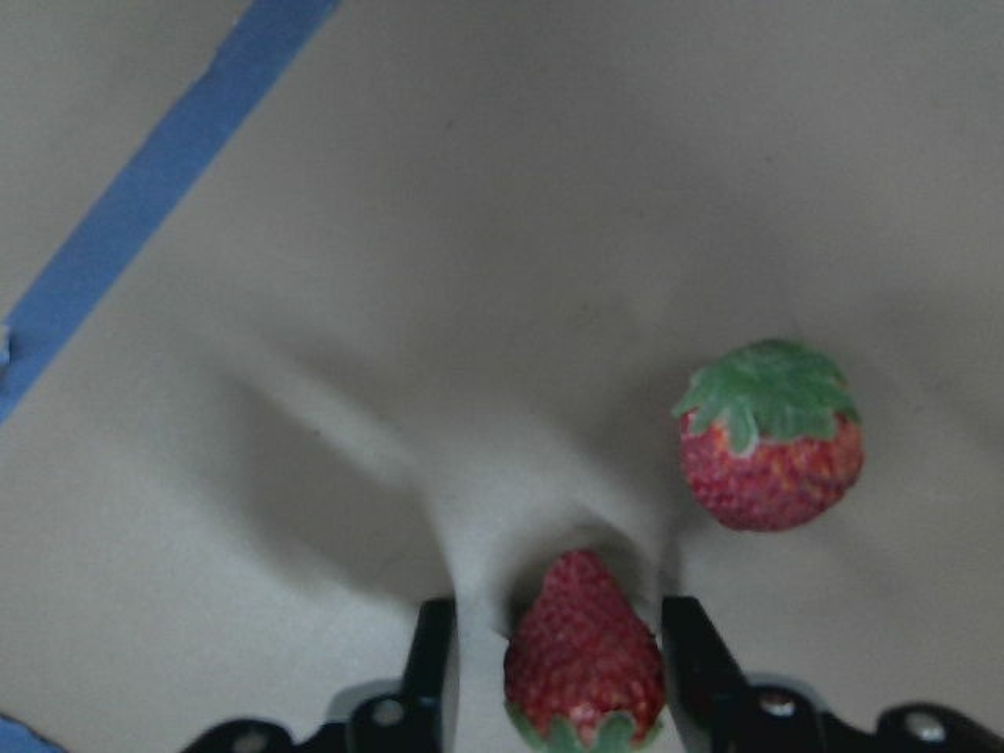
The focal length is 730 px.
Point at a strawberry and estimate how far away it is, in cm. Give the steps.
Location: (584, 662)
Edge pixels: (507, 651), (658, 651)
Span in the image = 658 - 507 = 151 px
Physical span ≈ 2.9 cm
Depth = focal length × physical span / span in the image = 730 × 2.9 / 151 = 14.0 cm
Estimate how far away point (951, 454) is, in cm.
15.7
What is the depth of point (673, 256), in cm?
13.9
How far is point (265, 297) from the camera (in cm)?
13.0
